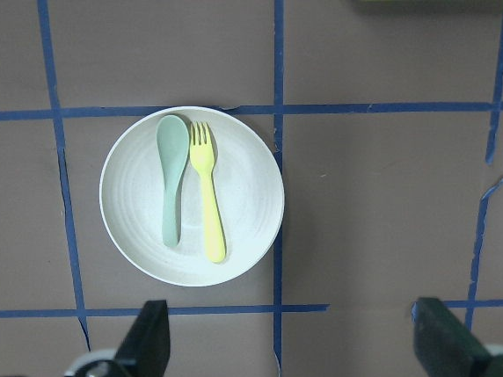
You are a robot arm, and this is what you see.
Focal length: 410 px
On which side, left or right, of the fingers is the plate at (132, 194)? left
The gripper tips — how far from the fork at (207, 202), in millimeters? 308
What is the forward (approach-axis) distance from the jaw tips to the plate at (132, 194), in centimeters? 29.7
